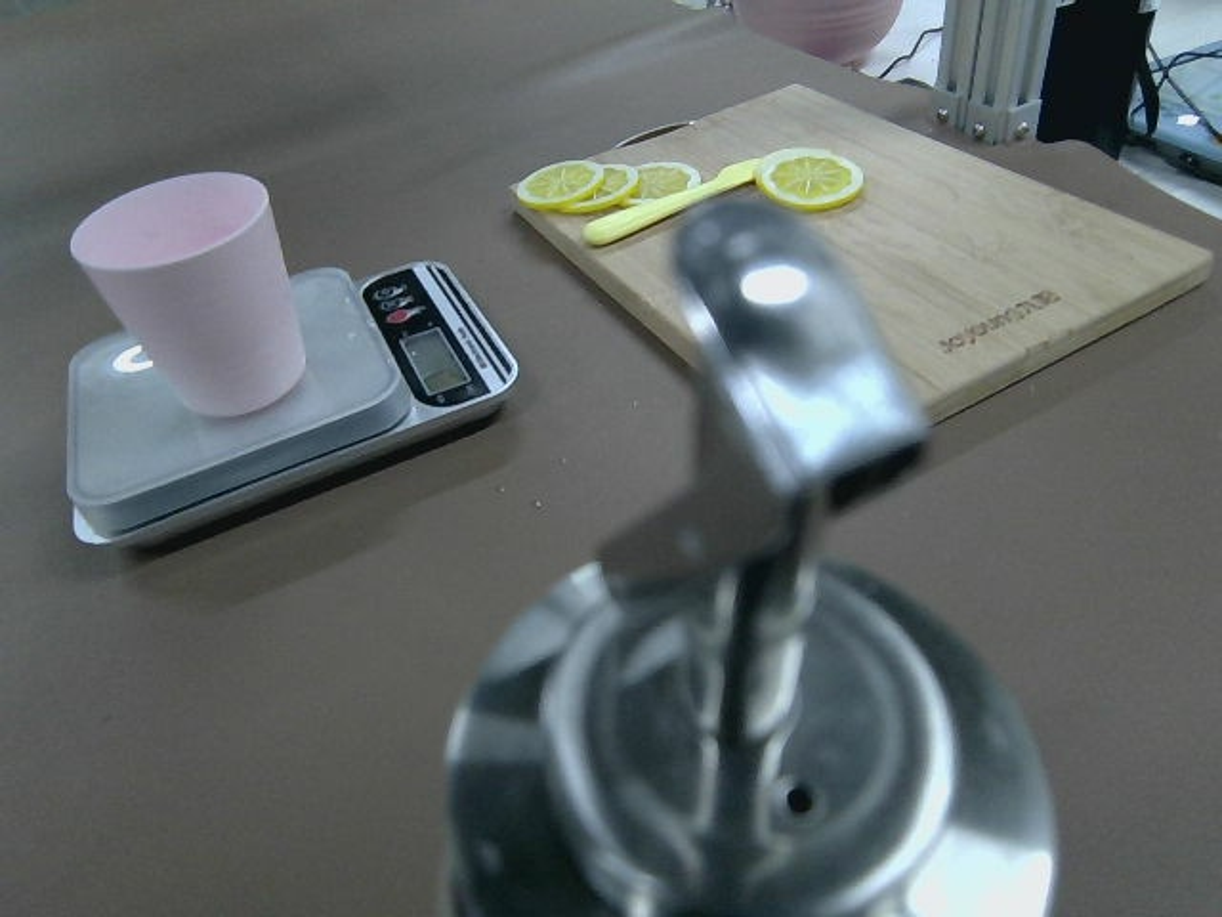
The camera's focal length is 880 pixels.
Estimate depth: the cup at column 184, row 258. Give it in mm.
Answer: 325
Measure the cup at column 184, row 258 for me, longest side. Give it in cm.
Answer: 10.1
